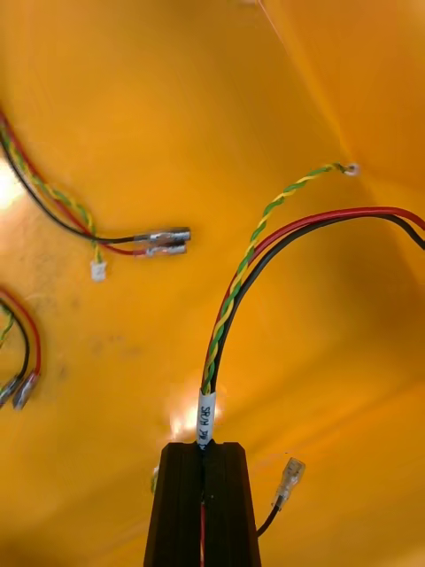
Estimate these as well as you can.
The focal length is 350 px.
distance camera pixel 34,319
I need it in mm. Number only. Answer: 161
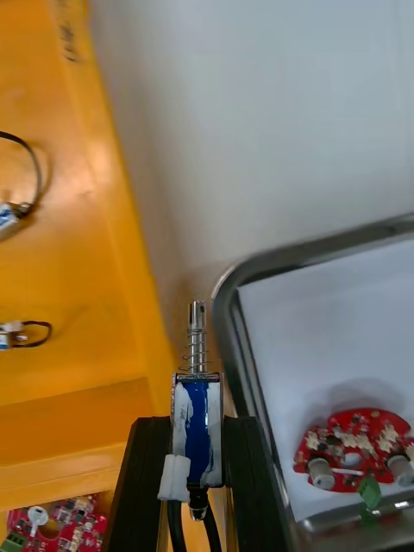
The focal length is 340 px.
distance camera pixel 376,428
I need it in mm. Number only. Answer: 253
